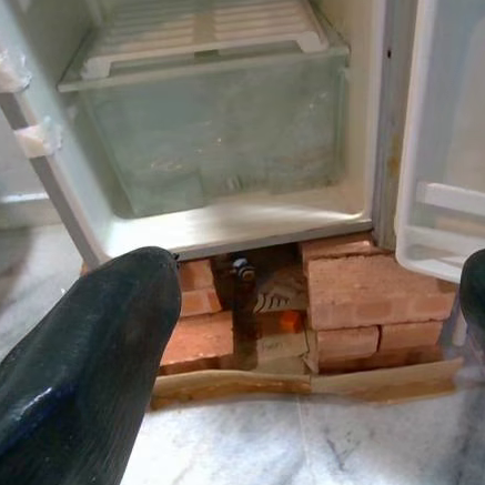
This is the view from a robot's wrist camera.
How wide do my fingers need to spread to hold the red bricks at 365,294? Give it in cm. 10.7
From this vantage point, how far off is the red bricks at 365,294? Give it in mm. 646
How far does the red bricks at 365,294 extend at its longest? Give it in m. 0.203
